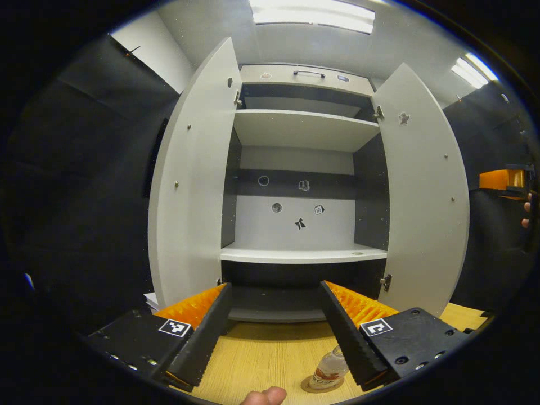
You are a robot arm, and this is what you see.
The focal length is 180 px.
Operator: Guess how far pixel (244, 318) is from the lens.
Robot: Around 39.3 centimetres.
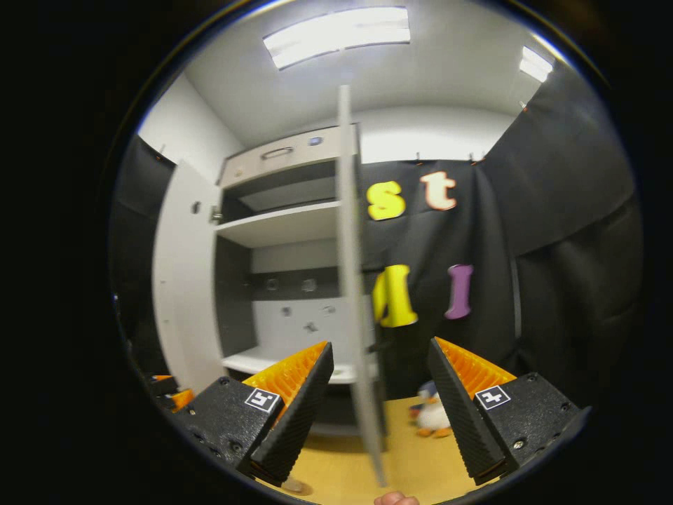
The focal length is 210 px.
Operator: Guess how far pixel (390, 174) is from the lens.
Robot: Around 103.6 centimetres.
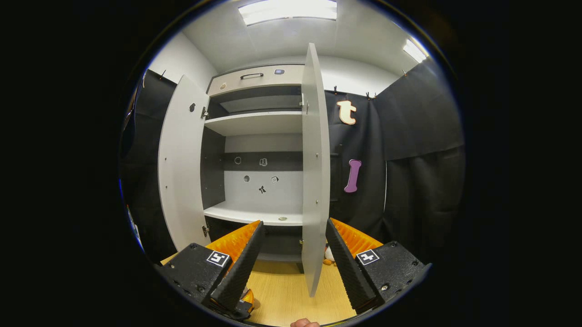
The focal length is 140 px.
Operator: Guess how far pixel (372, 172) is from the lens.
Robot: Around 98.1 centimetres.
